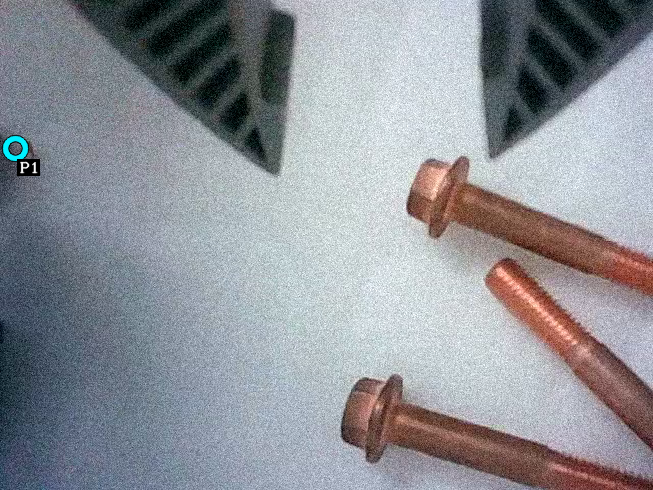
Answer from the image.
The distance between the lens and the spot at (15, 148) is 206 mm.
